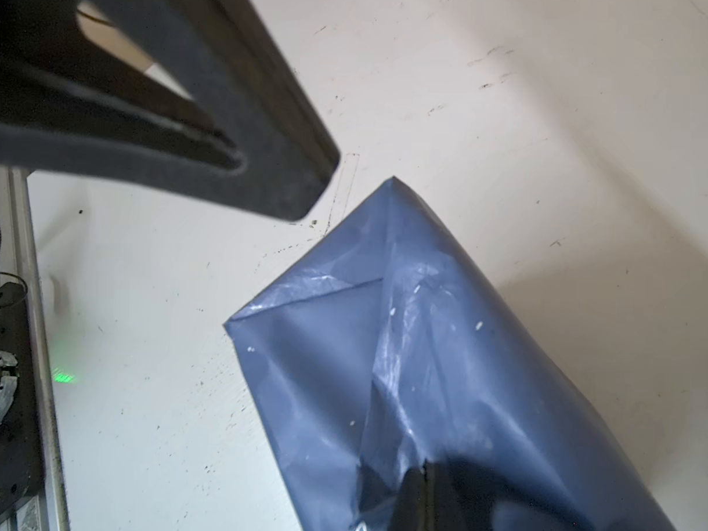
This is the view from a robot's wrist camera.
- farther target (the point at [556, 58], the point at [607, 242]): point at [556, 58]
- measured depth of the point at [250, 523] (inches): 10
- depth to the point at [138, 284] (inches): 15
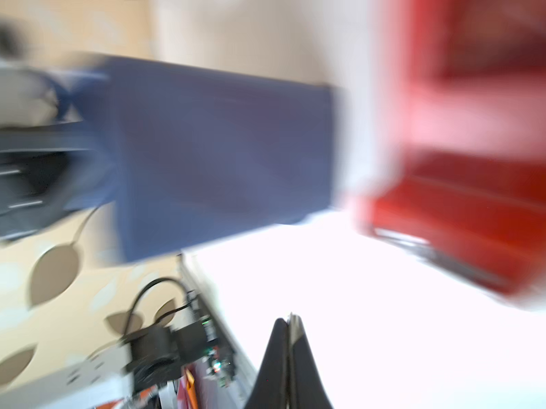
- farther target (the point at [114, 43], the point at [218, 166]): point at [114, 43]
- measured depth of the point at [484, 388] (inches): 4
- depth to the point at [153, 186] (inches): 4
